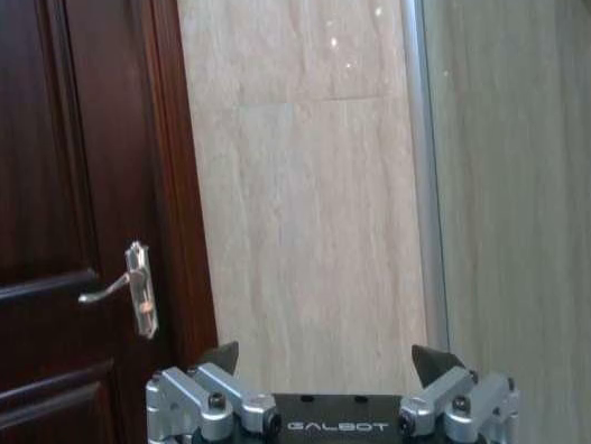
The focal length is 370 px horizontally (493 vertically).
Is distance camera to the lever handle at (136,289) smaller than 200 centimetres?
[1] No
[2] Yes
2
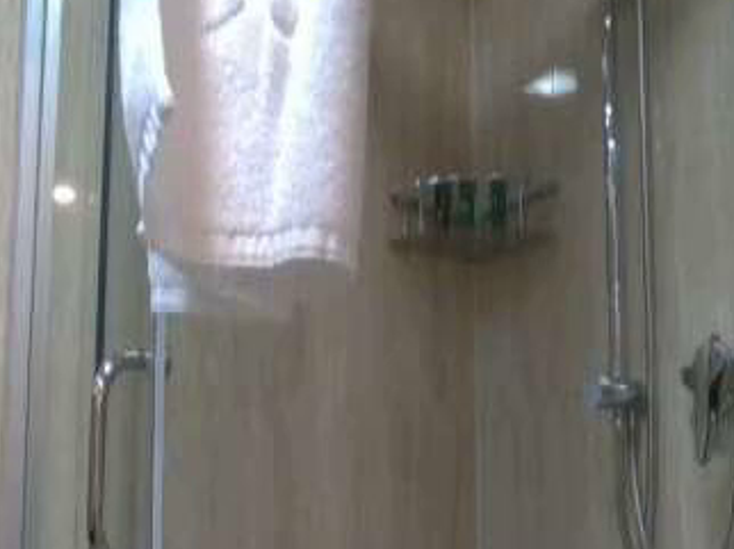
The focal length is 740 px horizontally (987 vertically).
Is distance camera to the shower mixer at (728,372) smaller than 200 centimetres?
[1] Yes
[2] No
1
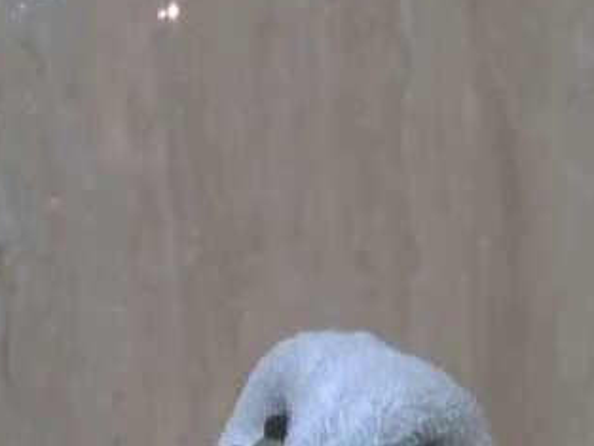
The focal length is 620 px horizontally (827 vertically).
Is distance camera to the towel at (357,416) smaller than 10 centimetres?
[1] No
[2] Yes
1
